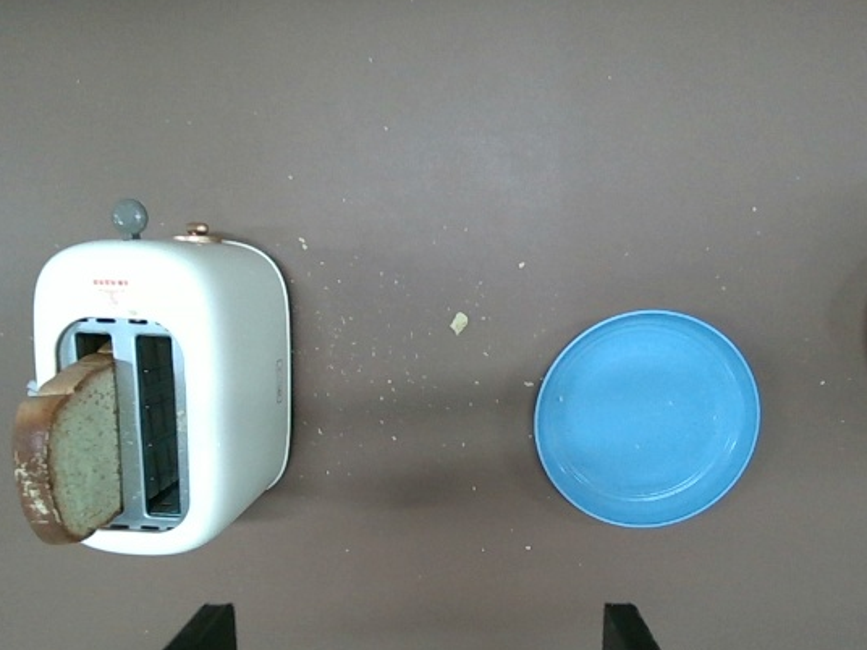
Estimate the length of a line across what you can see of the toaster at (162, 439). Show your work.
Physical span ~ 21.8 cm
Opposite edges: (162, 241), (162, 553)
Span in pixels = 553 - 241 = 312 px
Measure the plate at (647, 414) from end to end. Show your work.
Physical span ~ 19.7 cm
Opposite edges: (536, 418), (759, 418)
Span in pixels = 759 - 536 = 223 px
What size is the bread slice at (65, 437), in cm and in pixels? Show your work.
Physical span ~ 10.6 cm
Opposite edges: (62, 371), (71, 542)
Span in pixels = sqrt((71 - 62)**2 + (542 - 371)**2) = 171 px
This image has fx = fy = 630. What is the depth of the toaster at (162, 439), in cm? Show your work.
Distance = focal length * physical span / span in pixels = 630 * 21.8 / 312 = 44.0 cm
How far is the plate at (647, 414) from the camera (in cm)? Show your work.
Distance = focal length * physical span / span in pixels = 630 * 19.7 / 223 = 55.7 cm
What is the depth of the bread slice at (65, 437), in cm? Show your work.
Distance = focal length * physical span / span in pixels = 630 * 10.6 / 171 = 39.1 cm
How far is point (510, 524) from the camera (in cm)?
60.3
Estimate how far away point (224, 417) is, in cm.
43.7
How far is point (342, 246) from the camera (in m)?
0.559
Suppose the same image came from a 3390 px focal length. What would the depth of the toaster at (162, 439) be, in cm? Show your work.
Distance = focal length * physical span / span in pixels = 3390 * 21.8 / 312 = 236.9 cm
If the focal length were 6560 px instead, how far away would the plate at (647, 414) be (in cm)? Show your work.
Distance = focal length * physical span / span in pixels = 6560 * 19.7 / 223 = 579.5 cm
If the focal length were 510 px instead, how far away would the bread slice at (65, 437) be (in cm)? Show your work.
Distance = focal length * physical span / span in pixels = 510 * 10.6 / 171 = 31.6 cm
